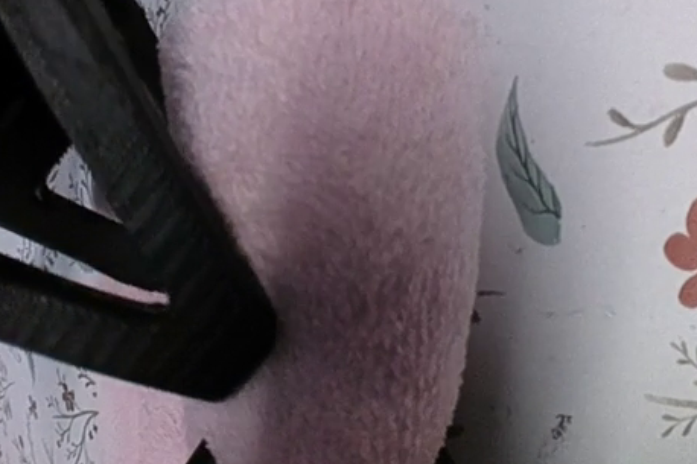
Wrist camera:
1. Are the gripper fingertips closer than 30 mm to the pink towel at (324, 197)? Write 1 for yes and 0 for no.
0
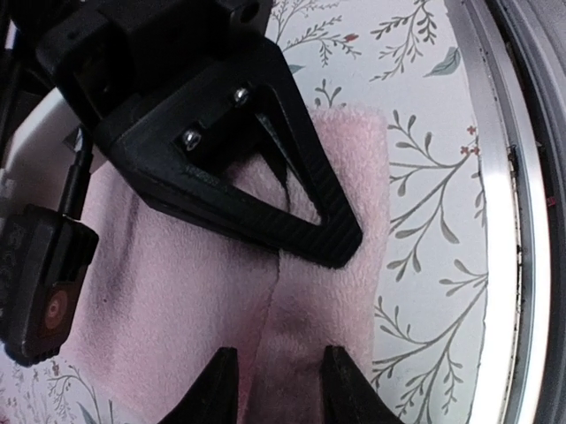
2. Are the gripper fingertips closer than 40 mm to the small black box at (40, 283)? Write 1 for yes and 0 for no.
0
